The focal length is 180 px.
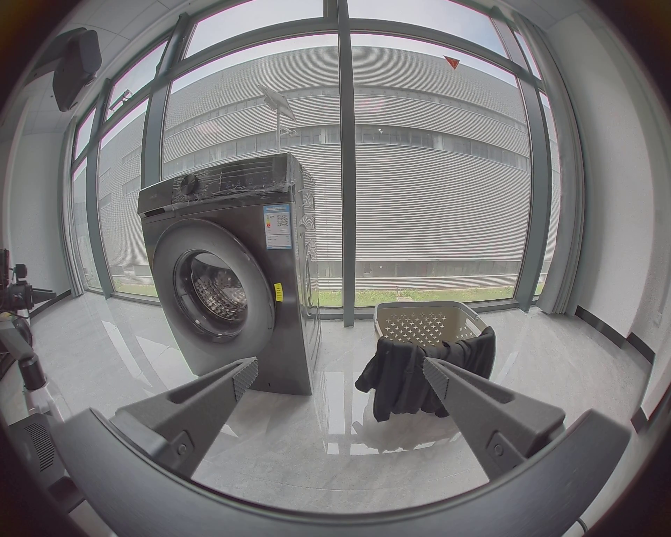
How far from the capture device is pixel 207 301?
58.7cm

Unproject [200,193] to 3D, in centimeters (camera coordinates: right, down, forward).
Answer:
(-35.8, -20.1, 39.3)

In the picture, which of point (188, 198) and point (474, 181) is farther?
point (474, 181)

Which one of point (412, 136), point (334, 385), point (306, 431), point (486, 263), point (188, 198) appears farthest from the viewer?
point (486, 263)

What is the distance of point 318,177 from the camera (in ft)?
3.197

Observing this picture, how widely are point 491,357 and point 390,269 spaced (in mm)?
785

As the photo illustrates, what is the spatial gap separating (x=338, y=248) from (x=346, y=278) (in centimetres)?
20.1

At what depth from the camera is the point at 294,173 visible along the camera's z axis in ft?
1.350

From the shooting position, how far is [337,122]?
2.875 feet

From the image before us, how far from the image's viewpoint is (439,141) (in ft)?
2.867

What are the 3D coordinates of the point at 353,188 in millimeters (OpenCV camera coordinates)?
(91, -401, 858)

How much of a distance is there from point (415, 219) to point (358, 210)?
0.357 metres

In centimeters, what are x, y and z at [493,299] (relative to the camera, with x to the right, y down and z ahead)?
(130.0, 25.1, 119.0)

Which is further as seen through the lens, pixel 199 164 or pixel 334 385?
pixel 199 164

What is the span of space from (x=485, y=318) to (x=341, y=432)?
1.216 m

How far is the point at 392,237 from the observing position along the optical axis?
1076mm

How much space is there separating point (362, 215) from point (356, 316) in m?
0.643

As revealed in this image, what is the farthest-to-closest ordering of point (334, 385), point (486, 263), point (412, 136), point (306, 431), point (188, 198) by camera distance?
point (486, 263) → point (412, 136) → point (334, 385) → point (306, 431) → point (188, 198)

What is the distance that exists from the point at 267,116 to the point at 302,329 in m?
1.207

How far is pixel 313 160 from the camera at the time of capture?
94.7 centimetres

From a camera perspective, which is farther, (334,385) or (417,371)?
(334,385)

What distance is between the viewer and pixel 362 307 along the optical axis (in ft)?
4.010

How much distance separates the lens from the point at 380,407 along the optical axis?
45.4 cm
